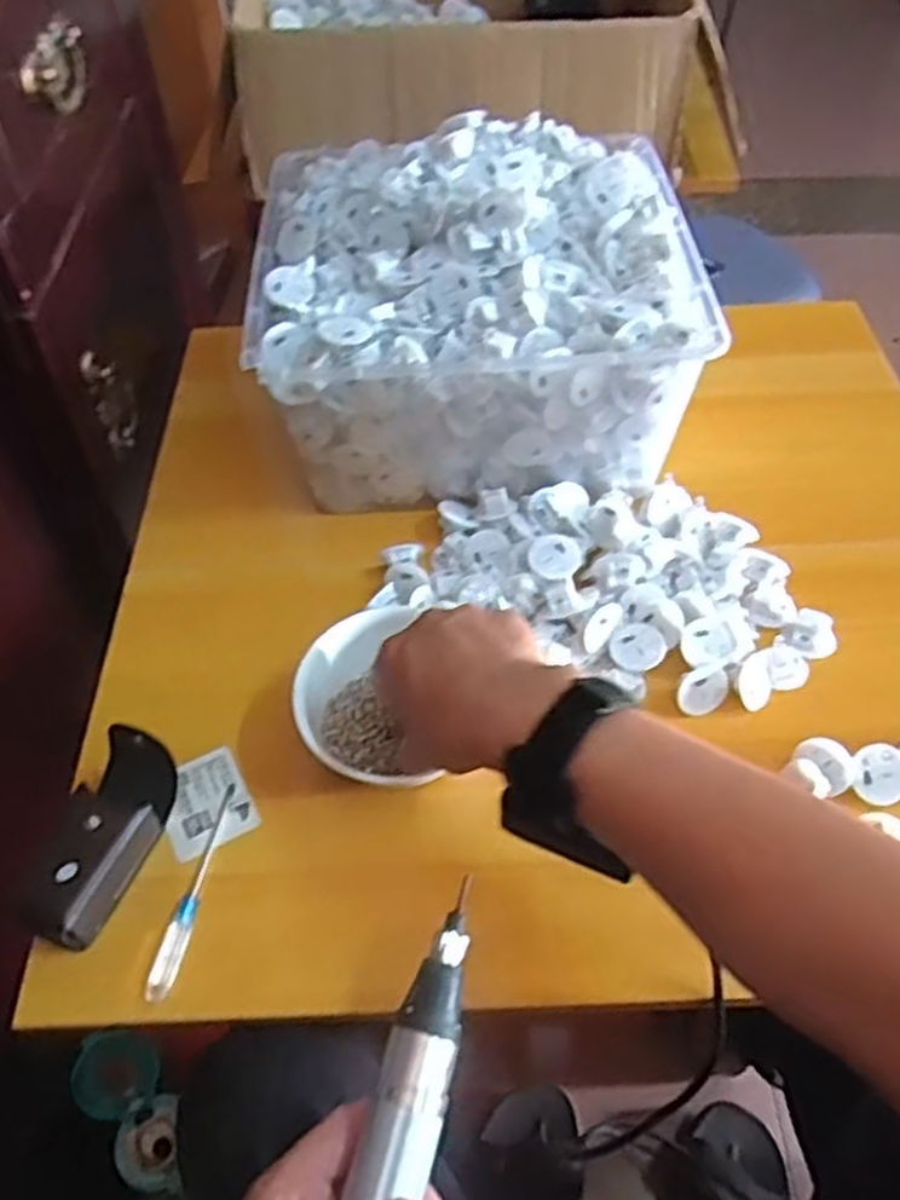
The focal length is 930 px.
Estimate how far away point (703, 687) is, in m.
0.558
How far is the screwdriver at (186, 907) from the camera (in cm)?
50.5
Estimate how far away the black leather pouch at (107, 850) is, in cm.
50.9
